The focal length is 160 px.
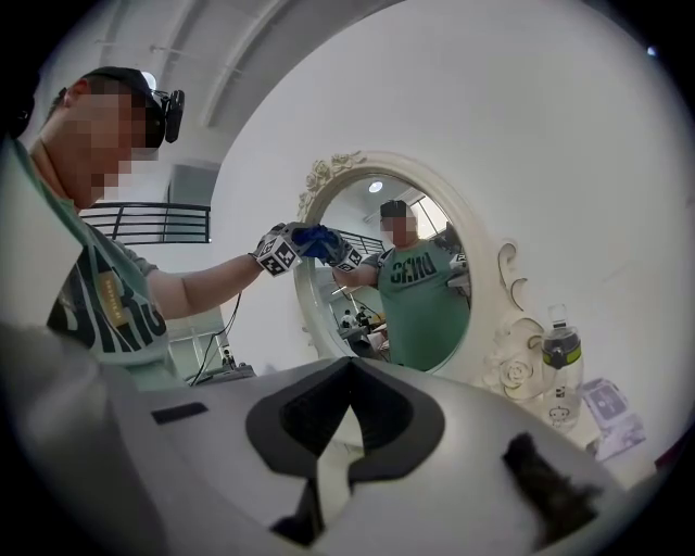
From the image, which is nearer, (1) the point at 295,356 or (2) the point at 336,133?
(2) the point at 336,133

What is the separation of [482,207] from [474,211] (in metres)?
0.02

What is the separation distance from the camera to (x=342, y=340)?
49.9 cm

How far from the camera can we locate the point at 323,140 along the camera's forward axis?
1.389 ft

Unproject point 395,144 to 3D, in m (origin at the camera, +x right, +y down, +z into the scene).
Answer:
(0.102, -0.298, 0.299)

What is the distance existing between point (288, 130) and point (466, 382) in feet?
3.38

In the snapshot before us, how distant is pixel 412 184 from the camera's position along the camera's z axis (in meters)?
0.32

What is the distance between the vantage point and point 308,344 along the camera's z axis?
1.771 feet

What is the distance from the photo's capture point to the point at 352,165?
1.218 feet

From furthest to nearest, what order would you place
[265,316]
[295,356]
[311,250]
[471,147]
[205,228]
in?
1. [205,228]
2. [265,316]
3. [295,356]
4. [311,250]
5. [471,147]

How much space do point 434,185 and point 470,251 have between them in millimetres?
140

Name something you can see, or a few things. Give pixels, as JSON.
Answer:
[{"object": "clear bottle", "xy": [561, 370]}]

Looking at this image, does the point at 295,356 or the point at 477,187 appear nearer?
the point at 477,187

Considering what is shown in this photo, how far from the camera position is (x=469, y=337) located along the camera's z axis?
0.819 ft

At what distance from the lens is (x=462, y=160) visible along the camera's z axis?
0.23 meters

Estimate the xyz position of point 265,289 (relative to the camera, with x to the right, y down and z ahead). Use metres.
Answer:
(-0.387, 0.048, 0.705)

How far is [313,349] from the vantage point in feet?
1.74

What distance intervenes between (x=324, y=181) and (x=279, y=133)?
50.7cm
